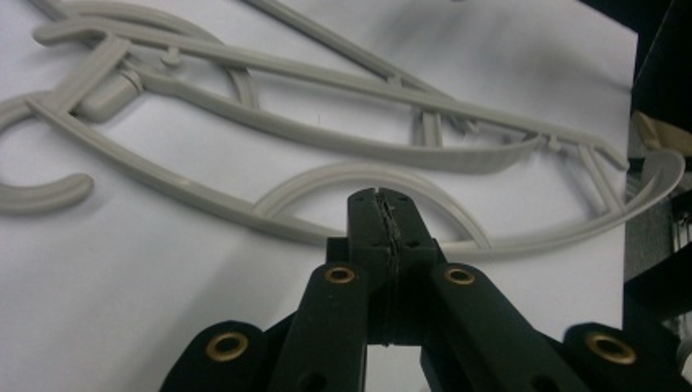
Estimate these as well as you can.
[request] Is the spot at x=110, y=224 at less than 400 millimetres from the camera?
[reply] yes
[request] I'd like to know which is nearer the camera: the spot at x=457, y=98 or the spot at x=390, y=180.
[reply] the spot at x=390, y=180
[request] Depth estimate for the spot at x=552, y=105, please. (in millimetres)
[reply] 270 millimetres
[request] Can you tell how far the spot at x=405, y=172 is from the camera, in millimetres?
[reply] 199 millimetres
